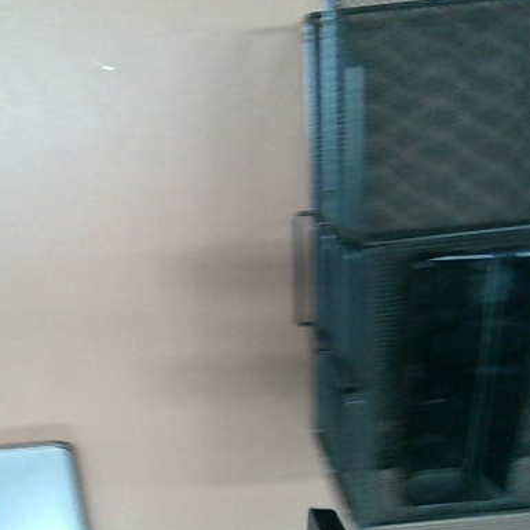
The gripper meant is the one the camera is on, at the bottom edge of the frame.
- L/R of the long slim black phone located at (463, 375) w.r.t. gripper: right
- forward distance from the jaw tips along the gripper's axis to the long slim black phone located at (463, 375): 0.142m
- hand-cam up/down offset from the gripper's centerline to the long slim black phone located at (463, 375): 0.016m up
